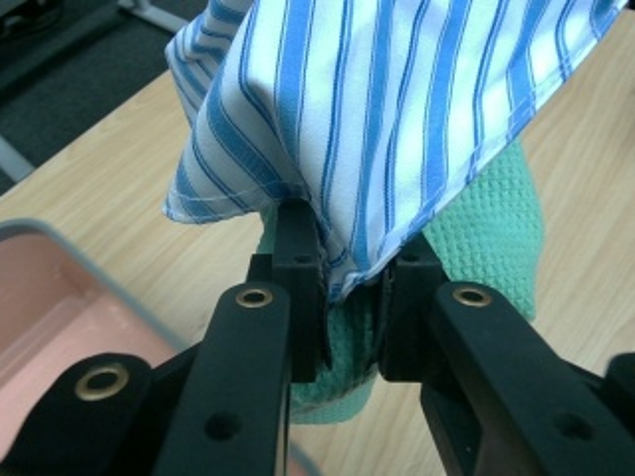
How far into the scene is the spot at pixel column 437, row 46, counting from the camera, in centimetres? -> It's roughly 8.2 cm from the lens.
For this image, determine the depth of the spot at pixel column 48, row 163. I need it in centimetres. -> Approximately 40.5 cm.
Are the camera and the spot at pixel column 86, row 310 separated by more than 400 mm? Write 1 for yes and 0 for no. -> 0
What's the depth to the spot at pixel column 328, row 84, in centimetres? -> 8.0 cm or so.
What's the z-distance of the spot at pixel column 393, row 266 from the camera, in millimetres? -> It's 87 mm away.
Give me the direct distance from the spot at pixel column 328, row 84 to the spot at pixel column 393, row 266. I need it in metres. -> Just about 0.037 m.
